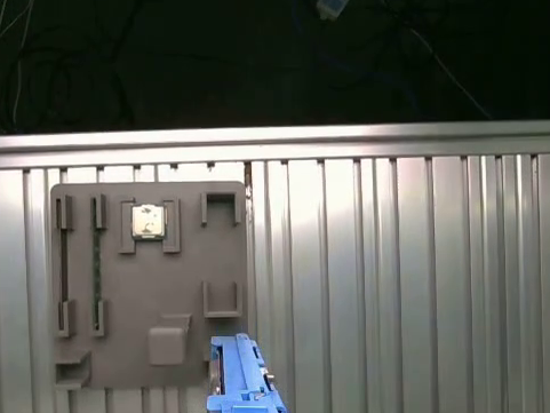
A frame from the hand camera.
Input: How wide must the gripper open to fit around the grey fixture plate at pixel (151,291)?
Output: My estimate is 8.1 in.
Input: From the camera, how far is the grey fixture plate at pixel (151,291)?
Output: Close to 19.0 in.
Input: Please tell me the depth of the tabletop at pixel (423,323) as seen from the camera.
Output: 19.6 in.
